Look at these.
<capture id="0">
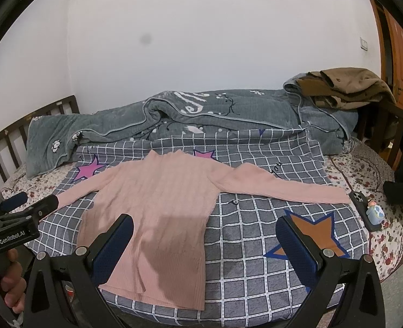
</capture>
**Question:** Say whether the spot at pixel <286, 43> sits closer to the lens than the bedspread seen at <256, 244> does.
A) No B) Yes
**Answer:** A)

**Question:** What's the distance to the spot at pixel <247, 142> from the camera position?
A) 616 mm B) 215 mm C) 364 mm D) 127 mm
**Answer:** A)

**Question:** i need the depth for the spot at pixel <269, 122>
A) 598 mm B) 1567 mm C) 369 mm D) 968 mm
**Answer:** A)

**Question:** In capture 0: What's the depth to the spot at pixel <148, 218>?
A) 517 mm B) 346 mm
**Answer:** B)

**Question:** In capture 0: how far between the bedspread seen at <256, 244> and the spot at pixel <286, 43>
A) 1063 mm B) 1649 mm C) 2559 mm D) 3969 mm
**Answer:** A)

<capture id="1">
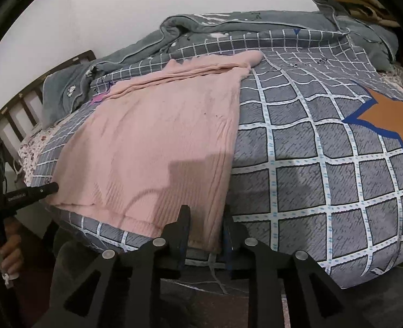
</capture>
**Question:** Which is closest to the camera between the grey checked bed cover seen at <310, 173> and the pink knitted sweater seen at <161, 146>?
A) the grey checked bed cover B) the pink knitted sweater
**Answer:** A)

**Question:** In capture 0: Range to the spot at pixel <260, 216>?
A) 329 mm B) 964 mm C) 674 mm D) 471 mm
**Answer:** A)

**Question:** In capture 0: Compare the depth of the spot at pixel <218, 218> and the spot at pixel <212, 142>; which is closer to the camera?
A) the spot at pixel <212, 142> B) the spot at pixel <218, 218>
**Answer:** B)

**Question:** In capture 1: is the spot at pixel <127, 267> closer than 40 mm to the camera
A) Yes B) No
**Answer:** B)

